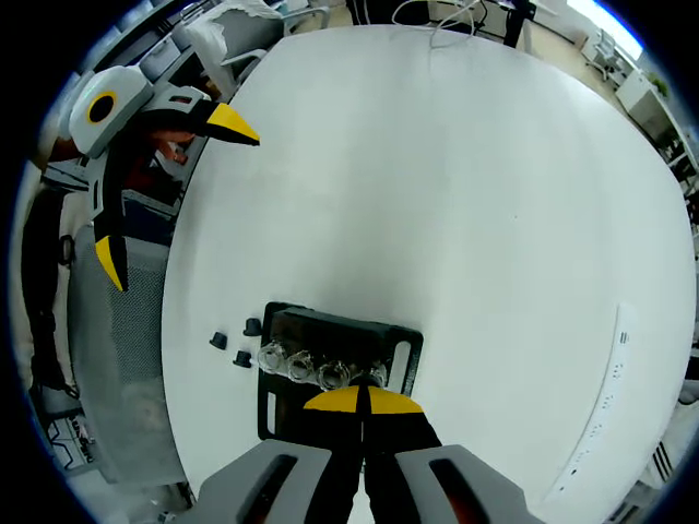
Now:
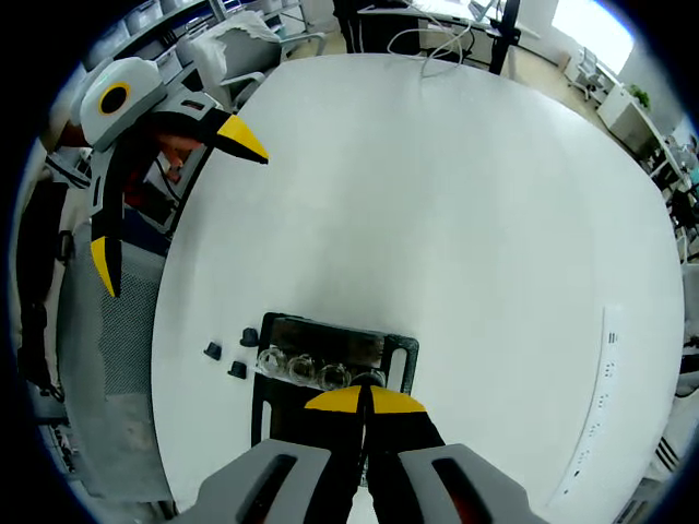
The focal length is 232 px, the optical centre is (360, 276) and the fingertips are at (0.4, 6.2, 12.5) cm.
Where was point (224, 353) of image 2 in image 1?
[229, 343]
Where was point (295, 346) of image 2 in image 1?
[295, 342]
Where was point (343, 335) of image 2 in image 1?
[343, 331]
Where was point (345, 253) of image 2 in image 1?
[348, 240]
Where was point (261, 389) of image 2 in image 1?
[265, 381]
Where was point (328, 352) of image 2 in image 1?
[328, 347]
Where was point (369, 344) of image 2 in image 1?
[370, 340]
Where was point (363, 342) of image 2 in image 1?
[363, 338]
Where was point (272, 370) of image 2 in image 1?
[273, 366]
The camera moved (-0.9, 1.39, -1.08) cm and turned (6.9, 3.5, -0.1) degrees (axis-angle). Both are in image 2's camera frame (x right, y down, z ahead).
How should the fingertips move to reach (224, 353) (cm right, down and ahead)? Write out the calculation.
In image 1: (229, 343)
Lens distortion: too large to triangulate
Depth ≈ 19.6 cm
Right of the camera ≈ -13.7 cm
Down from the camera ≈ 7.8 cm
Offset = (right, down, depth) - fingertips = (-13.7, 7.8, 19.6) - (0.4, 6.2, 12.5) = (-14.1, 1.6, 7.1) cm
Between the fingers? no
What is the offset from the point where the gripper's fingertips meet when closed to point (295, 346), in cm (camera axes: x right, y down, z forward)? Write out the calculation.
In image 1: (295, 342)
Lens distortion: small
With the camera's turn undone = (295, 342) rotated by (-6.9, -3.5, 0.1) degrees = (276, 375)
Shift in y = 375 - 346 = 29 px
Pixels from centre = 375 - 276 = 99 px
Depth = (focal length · move down - pixels from centre · move ahead) / shift = (232 · 1.39 - 99 · (-1.08)) / 29 = (322.48 - (-106.92)) / 29 = 429.4 / 29 = 14.8 cm
Right of the camera ≈ -4.4 cm
Down from the camera ≈ 4.7 cm
Offset = (right, down, depth) - fingertips = (-4.4, 4.7, 14.8) - (0.4, 6.2, 12.5) = (-4.8, -1.5, 2.3) cm
Between the fingers? no
